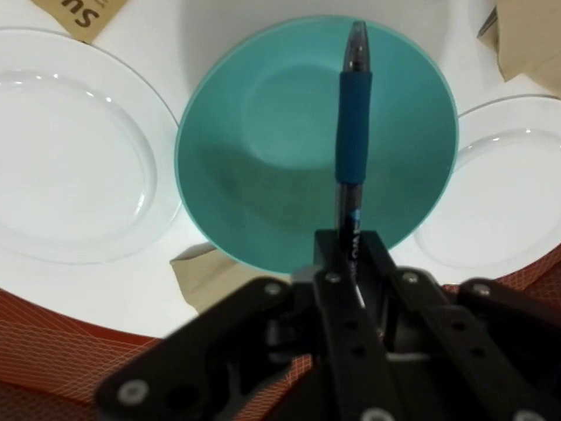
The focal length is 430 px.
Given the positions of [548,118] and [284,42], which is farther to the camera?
[548,118]

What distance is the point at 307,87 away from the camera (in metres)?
0.288

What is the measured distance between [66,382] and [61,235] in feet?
2.027

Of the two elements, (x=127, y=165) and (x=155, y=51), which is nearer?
(x=155, y=51)

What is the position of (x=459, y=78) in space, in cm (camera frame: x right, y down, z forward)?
(12.4, -9.2, 30.4)

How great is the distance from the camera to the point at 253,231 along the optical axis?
11.84 inches

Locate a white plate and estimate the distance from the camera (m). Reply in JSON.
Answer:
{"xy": [48, 169], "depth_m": 0.299}

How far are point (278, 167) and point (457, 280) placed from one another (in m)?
0.223

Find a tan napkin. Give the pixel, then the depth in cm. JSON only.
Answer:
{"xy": [214, 275], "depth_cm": 37.7}

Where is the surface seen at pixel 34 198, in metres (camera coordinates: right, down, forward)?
(-0.181, -0.009, 0.310)

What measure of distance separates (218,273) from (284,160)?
0.126 metres

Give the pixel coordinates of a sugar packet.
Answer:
[80, 15]

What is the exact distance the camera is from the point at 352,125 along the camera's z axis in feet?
0.467

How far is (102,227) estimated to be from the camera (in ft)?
1.091

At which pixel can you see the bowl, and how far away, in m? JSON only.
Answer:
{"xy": [265, 128], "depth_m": 0.300}

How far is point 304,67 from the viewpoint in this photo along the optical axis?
28.0 centimetres

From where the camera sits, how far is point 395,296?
0.398 feet

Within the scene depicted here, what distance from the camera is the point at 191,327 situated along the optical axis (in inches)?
4.06

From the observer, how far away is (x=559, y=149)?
348mm

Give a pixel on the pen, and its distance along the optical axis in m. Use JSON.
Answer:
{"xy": [353, 128], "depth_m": 0.143}

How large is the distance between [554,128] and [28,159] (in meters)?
0.389

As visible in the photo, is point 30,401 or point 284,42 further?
point 30,401
